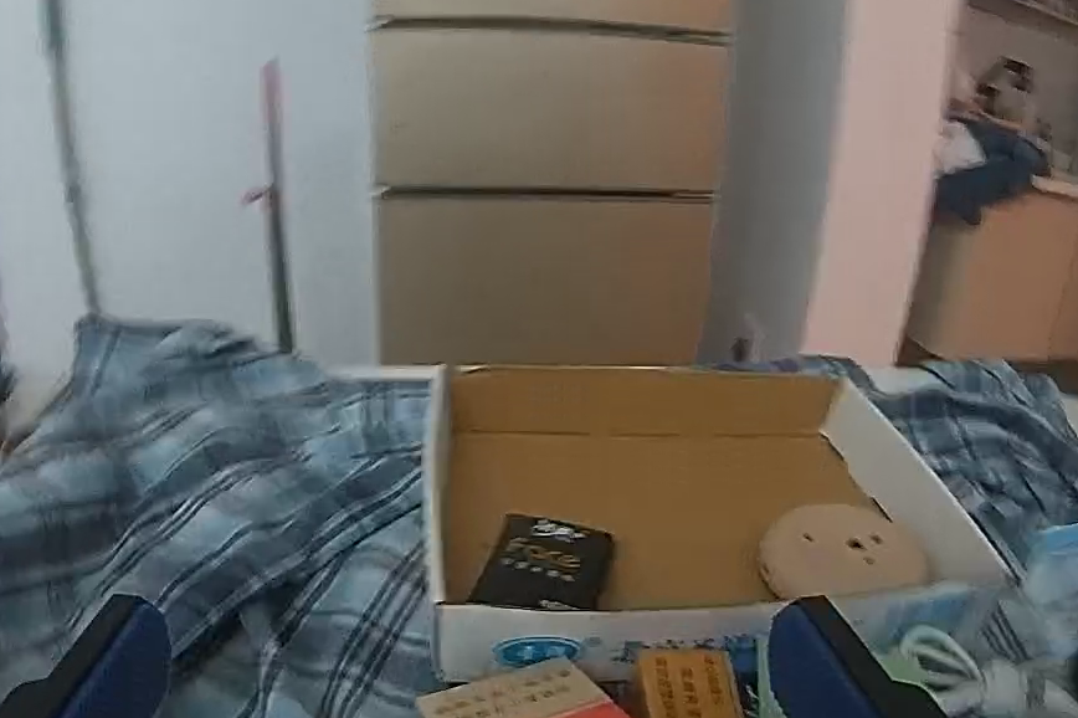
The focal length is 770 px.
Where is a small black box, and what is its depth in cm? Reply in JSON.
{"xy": [549, 564], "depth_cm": 29.0}
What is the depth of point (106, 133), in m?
1.453
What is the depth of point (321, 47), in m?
1.430
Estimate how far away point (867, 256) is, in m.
1.263
